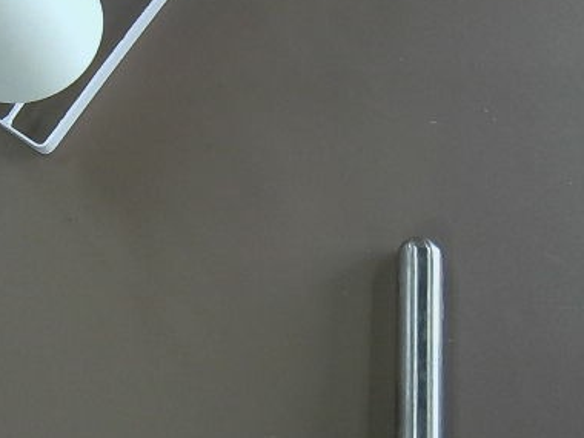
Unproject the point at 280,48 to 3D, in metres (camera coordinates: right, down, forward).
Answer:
(-0.007, -0.099, 0.423)

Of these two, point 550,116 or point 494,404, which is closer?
point 494,404

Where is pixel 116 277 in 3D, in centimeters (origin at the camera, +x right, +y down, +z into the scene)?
(-9.7, 3.2, 38.6)

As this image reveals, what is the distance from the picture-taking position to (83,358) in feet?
1.233

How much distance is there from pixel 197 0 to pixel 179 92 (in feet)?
0.189

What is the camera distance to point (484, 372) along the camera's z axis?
397 millimetres

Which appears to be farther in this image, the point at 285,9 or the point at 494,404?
the point at 285,9

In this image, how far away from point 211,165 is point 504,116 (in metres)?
0.173

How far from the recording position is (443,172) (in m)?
0.418

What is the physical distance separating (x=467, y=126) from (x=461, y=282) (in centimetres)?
9.1

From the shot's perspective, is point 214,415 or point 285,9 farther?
point 285,9

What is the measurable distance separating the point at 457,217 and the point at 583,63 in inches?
4.83

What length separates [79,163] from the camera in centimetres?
39.7

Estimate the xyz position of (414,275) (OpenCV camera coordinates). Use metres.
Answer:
(0.065, 0.031, 0.389)

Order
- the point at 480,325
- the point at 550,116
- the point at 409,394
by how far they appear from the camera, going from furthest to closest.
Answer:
1. the point at 550,116
2. the point at 480,325
3. the point at 409,394

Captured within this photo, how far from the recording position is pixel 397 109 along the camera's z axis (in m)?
0.422

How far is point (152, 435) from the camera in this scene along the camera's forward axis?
1.219 ft

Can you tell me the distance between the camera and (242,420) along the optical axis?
0.378 meters

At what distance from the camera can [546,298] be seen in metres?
0.409

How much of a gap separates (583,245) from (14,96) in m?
0.314

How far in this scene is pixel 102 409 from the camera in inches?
14.63

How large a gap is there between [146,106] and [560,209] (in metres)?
0.243

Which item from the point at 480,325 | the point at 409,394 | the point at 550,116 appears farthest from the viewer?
the point at 550,116
